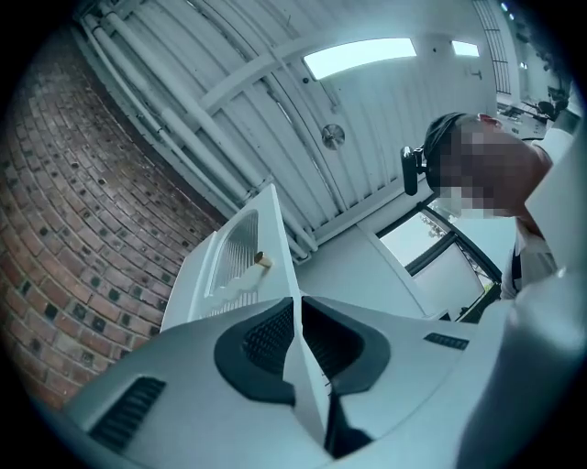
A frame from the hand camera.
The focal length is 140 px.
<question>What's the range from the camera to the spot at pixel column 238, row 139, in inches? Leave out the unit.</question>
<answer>44</answer>
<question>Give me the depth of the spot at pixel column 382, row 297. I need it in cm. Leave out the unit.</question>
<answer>110</answer>
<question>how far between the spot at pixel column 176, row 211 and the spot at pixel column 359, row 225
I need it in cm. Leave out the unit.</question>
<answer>188</answer>
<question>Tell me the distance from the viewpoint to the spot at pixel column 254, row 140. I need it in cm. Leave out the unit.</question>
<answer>115</answer>
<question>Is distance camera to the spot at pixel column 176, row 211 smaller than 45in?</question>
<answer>yes</answer>
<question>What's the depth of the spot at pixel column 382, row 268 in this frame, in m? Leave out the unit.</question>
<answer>1.25</answer>
